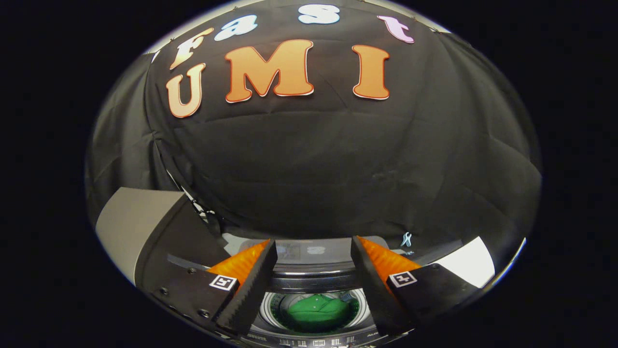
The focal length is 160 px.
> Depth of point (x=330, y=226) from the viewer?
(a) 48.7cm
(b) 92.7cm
b
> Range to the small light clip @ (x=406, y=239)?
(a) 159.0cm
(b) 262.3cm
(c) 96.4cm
c
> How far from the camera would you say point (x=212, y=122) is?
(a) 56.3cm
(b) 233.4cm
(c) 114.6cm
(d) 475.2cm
a
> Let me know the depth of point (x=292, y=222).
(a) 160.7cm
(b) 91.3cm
b
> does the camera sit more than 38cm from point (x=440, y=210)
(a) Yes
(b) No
a
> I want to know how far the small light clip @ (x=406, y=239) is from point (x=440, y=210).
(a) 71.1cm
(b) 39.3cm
b
